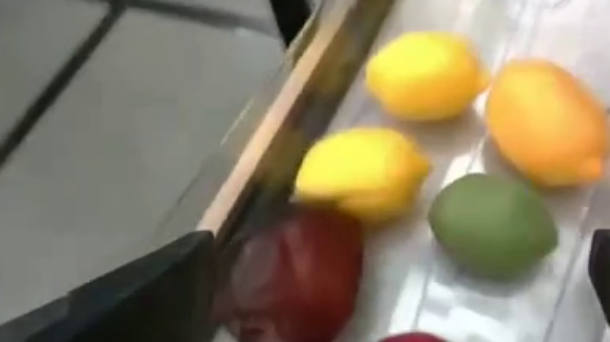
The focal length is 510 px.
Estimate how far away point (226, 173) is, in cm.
31.0
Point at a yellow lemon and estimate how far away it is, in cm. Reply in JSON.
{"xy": [427, 76], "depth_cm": 27.9}
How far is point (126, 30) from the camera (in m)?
1.718
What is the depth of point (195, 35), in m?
1.648
